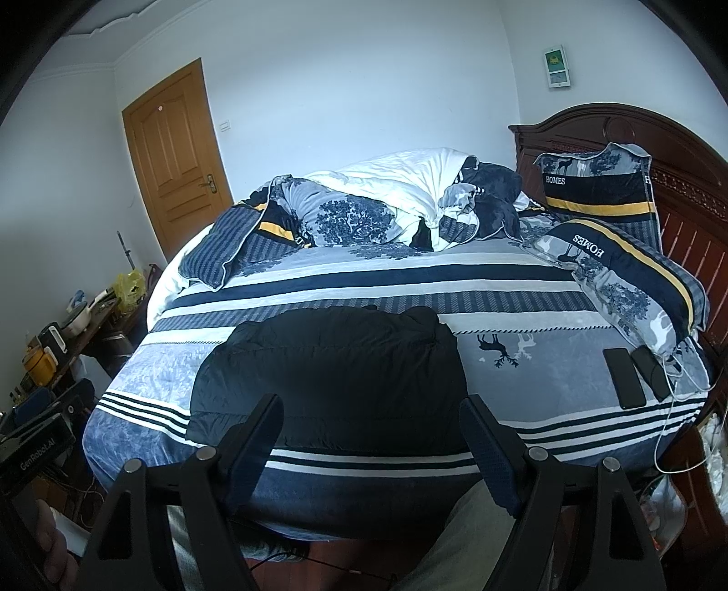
depth separation point (353, 443) to point (461, 113):
48.3 inches
range to point (538, 430):
15.6 inches
lens-to-point (209, 458) distance:
3.0 inches
nearer to lens (point (288, 461) / point (346, 114)):
point (288, 461)
point (215, 197) camera distance:
80.0 inches
